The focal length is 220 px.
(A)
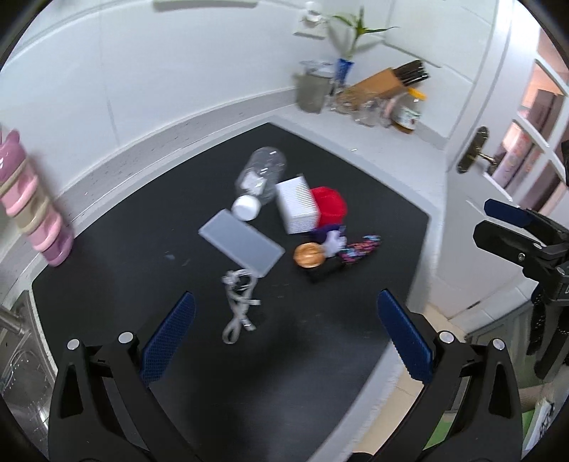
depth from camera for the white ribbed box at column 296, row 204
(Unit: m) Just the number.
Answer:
0.283
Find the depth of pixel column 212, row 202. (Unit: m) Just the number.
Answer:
0.322
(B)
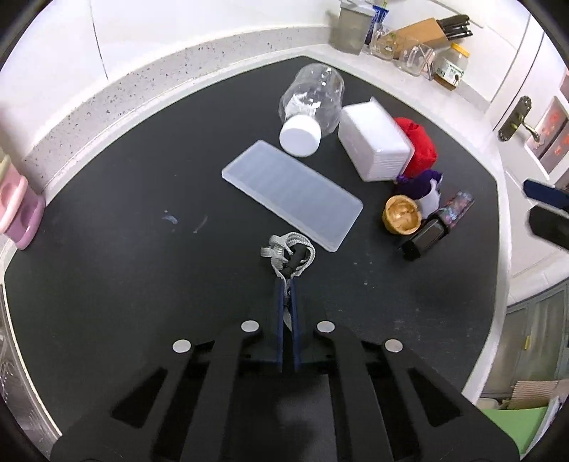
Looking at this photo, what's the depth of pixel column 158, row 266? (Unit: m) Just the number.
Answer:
0.133
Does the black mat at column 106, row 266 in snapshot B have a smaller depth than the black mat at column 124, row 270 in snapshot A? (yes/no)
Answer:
Yes
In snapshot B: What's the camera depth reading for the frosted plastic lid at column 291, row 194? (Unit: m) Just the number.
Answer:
0.161
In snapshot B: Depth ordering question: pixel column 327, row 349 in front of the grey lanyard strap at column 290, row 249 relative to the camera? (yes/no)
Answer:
Yes
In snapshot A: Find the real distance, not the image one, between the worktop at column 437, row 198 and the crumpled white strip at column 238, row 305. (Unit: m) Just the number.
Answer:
0.504
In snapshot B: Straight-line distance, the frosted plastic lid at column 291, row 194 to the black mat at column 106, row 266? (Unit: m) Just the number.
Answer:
0.157
